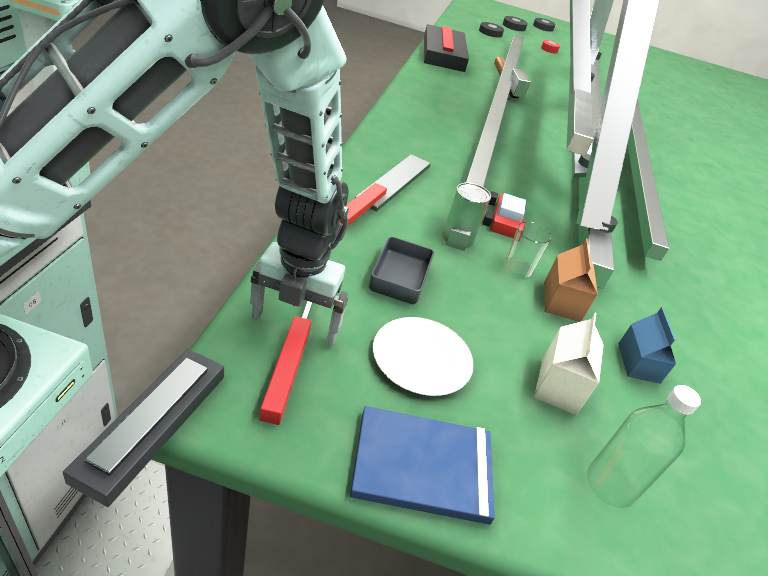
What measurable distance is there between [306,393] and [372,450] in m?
0.132

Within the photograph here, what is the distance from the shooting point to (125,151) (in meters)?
0.451

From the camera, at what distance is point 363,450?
74.9 cm

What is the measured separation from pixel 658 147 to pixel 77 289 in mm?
1610

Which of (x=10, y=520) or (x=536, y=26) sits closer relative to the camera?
(x=10, y=520)

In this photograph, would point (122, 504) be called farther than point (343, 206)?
Yes

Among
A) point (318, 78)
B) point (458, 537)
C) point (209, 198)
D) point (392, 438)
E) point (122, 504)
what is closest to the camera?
point (318, 78)

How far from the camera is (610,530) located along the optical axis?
75.4cm

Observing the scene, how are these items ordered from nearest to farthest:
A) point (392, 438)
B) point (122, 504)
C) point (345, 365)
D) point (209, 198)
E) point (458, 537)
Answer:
1. point (458, 537)
2. point (392, 438)
3. point (345, 365)
4. point (122, 504)
5. point (209, 198)

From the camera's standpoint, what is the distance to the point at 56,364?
577 mm

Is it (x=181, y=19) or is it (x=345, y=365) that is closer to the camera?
(x=181, y=19)

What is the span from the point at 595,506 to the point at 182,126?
2643 millimetres

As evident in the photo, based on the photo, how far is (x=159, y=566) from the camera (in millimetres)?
1193

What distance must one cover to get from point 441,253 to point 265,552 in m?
0.859

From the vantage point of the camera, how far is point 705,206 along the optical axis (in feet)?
4.985

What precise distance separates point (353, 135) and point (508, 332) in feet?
2.258

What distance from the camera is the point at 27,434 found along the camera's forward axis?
54.7 centimetres

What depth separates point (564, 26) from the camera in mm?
2601

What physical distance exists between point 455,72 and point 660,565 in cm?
157.1

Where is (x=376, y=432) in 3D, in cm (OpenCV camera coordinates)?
(-1.0, 19.2, 77.4)

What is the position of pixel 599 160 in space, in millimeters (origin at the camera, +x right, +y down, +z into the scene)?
(418, -248, 1132)

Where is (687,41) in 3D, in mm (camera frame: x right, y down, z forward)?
(2209, -1794, 4241)

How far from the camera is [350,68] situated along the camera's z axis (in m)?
3.803
